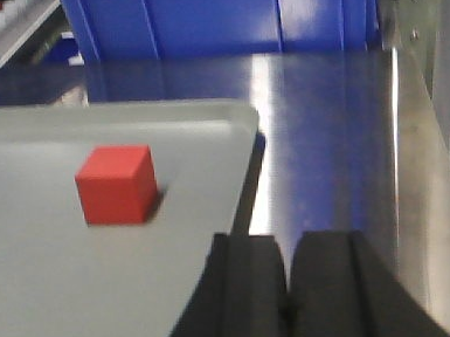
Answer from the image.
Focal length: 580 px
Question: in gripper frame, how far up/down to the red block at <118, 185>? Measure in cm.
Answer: down: 9.0

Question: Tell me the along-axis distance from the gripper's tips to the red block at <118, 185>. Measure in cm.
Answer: 20.1

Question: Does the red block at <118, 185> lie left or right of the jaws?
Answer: left

